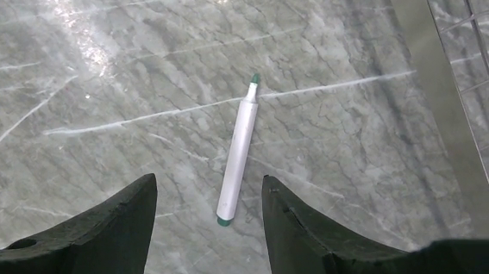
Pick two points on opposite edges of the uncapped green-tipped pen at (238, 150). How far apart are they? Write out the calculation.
True size ≈ 11.0 cm
Edge pixels: (222, 225), (255, 74)
Apparent size = √((255 - 222)² + (225 - 74)²) = 155 px
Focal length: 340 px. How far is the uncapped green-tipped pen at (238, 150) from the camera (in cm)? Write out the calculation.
Distance = focal length × true size / apparent size = 340 × 11.0 / 155 = 24.1 cm
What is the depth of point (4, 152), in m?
0.246
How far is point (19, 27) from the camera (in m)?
0.228
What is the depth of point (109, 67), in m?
0.234
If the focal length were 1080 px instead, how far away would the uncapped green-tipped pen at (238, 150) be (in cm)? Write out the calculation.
Distance = focal length × true size / apparent size = 1080 × 11.0 / 155 = 76.6 cm
